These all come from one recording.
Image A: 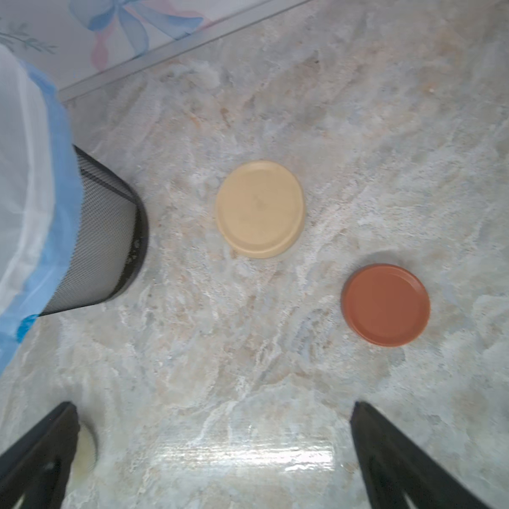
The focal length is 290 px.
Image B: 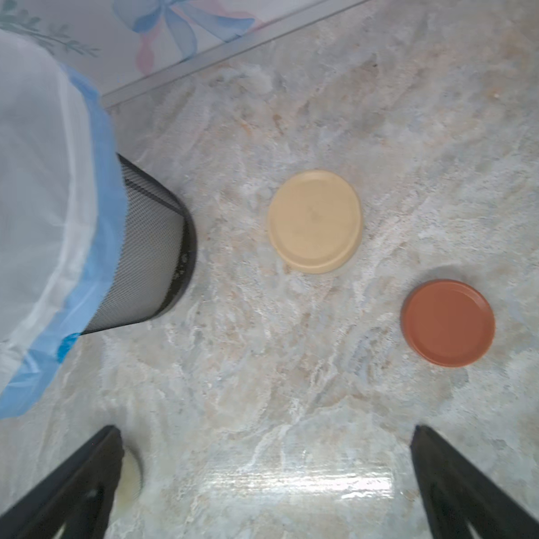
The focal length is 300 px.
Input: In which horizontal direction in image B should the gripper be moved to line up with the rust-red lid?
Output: right
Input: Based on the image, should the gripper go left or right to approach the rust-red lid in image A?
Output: right
